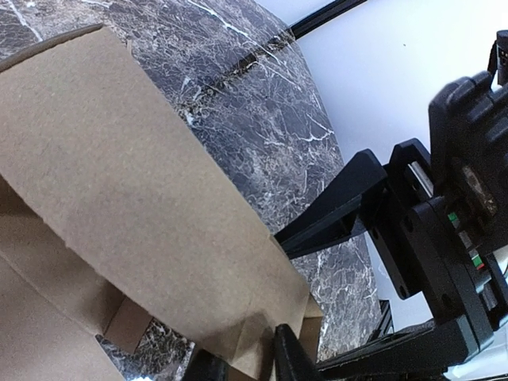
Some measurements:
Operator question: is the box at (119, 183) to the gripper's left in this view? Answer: Yes
